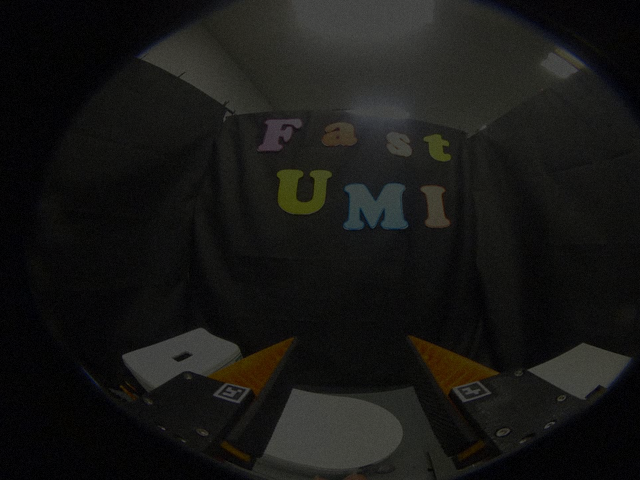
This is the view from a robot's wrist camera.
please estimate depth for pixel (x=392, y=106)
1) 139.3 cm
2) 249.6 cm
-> 2
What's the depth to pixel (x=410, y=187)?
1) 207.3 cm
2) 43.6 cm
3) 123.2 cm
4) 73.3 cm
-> 3
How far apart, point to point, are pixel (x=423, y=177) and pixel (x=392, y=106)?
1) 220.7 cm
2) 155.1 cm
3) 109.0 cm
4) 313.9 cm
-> 1
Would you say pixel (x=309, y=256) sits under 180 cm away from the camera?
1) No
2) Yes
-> 2
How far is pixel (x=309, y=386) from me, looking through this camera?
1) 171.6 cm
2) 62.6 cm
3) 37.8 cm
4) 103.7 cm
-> 4
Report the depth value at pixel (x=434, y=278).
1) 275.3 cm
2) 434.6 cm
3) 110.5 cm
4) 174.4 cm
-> 3
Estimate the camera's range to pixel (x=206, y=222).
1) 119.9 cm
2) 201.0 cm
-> 1
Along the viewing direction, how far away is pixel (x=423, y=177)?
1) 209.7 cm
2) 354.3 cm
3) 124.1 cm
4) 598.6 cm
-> 3
